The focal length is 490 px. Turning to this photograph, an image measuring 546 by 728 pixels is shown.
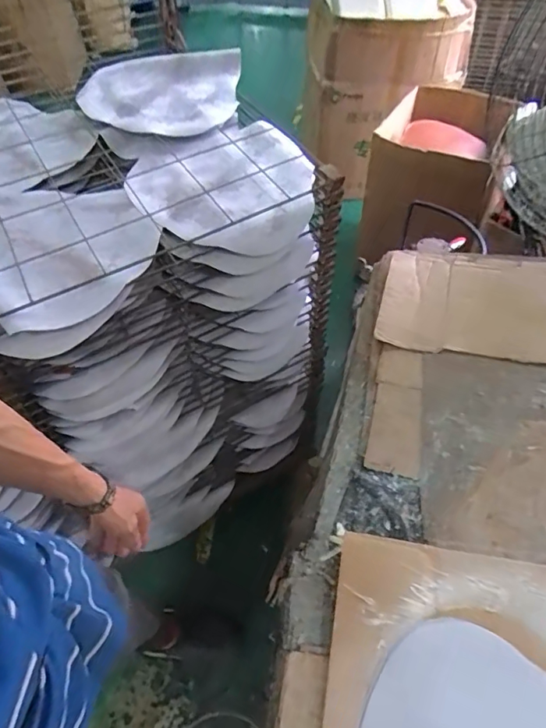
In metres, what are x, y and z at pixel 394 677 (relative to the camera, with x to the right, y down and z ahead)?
(0.141, 0.365, 0.571)

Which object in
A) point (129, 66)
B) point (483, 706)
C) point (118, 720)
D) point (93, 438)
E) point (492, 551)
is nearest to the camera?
point (483, 706)

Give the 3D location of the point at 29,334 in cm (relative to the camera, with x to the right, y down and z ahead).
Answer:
(-33.6, -4.0, 67.8)

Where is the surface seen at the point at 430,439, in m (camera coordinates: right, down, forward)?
(0.248, 0.119, 0.774)

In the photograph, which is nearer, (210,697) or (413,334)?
(413,334)

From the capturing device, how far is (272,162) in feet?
2.761

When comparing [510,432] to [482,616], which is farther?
[510,432]

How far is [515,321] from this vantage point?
88.8 centimetres

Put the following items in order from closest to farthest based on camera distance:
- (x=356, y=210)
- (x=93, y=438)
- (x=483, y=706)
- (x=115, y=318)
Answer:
(x=483, y=706), (x=115, y=318), (x=93, y=438), (x=356, y=210)

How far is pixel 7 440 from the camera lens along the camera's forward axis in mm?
482

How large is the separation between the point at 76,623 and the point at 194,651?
0.893m

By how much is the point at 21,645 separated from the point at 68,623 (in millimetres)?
92

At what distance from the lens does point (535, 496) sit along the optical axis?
703 millimetres

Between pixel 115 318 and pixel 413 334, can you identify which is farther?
pixel 413 334

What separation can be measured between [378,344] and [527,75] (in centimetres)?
65.3

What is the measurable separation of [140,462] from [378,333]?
52.5 cm

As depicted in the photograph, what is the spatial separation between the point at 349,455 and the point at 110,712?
939mm

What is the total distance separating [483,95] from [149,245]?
6.121ft

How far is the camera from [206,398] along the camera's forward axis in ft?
3.378

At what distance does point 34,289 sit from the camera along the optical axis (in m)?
0.671

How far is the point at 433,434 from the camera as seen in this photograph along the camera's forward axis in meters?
0.779

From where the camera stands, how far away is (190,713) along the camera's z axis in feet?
3.863

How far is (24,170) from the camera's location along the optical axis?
874mm
